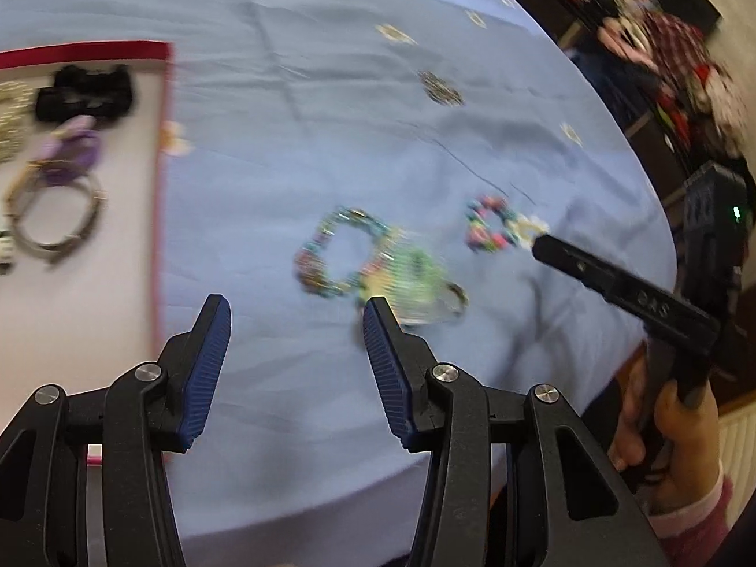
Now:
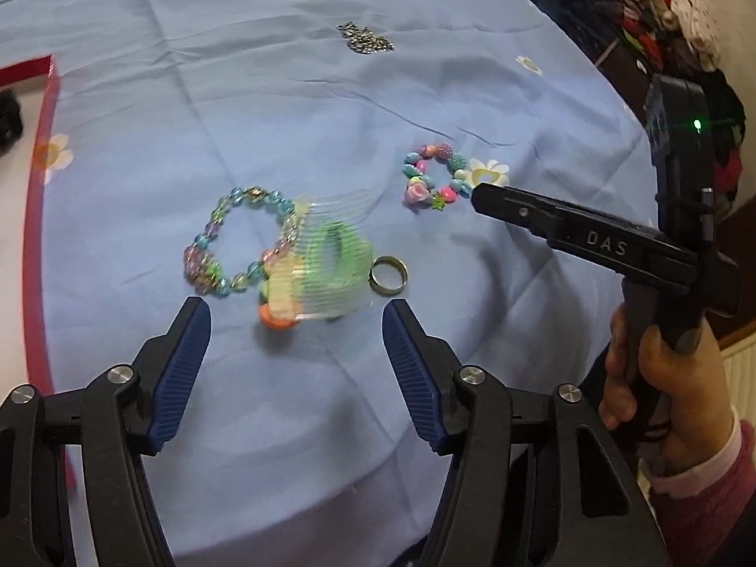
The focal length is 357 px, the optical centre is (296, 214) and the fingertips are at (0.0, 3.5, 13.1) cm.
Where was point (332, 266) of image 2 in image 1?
[414, 286]
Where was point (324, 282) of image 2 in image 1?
[408, 298]
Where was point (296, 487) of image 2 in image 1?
[370, 462]
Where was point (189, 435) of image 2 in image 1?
[285, 413]
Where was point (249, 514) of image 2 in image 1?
[328, 484]
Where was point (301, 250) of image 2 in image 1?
[391, 268]
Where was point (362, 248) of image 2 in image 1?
[436, 275]
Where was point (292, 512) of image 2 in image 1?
[359, 486]
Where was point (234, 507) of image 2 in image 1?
[315, 477]
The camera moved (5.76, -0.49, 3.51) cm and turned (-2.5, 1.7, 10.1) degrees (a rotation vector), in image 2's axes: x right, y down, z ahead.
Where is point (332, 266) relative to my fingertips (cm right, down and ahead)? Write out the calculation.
In image 1: (414, 286)
Lens distortion: too large to triangulate
Depth by eye: about 19.1 cm
Right of the camera = (x - centre x) * depth / focal length = (332 - 296) * 19.1 / 357 = 1.9 cm
Down from the camera = (y - centre y) * depth / focal length = (266 - 214) * 19.1 / 357 = 2.8 cm
From the fingertips = (right, down, depth) - fingertips = (1.9, 2.8, 19.1) - (0.0, 3.5, 13.1) = (1.9, -0.7, 6.0) cm
Between the fingers? no
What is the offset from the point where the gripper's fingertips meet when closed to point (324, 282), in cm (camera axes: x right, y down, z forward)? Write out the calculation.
In image 1: (408, 298)
Lens distortion: too large to triangulate
Depth by eye: about 18.1 cm
Right of the camera = (x - centre x) * depth / focal length = (324 - 296) * 18.1 / 357 = 1.4 cm
Down from the camera = (y - centre y) * depth / focal length = (282 - 214) * 18.1 / 357 = 3.4 cm
From the fingertips = (right, down, depth) - fingertips = (1.4, 3.4, 18.1) - (0.0, 3.5, 13.1) = (1.4, -0.1, 5.0) cm
Between the fingers? no
